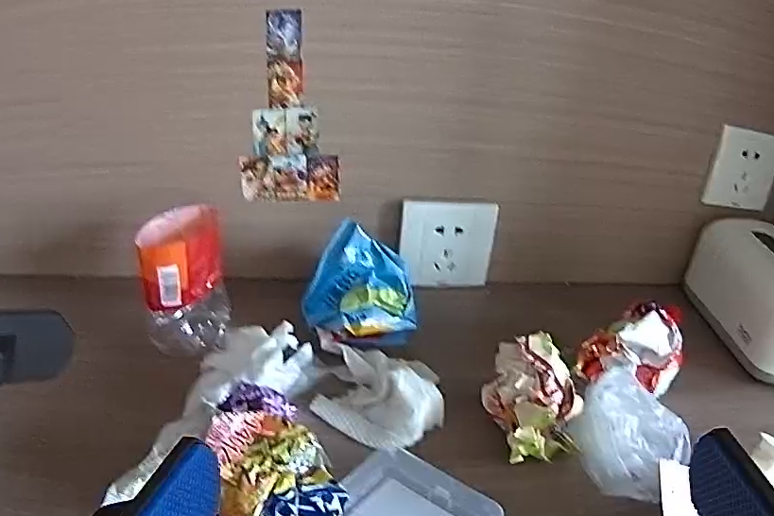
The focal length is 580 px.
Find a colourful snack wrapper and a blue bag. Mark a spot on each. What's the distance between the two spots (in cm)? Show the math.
Colourful snack wrapper: at (531, 397), depth ≈ 36.1 cm
Blue bag: at (358, 299), depth ≈ 43.4 cm
Difference across the image ≈ 13.5 cm
Depth difference = 43.4 − 36.1 = 7.3 cm
Distance = √(difference across the image² + depth difference²) = √(13.5² + 7.3²) = 15.3 cm
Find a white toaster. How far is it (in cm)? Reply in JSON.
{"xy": [773, 303], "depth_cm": 45.0}
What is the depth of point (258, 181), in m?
0.47
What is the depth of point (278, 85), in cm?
42.9
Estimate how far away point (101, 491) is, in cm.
29.5
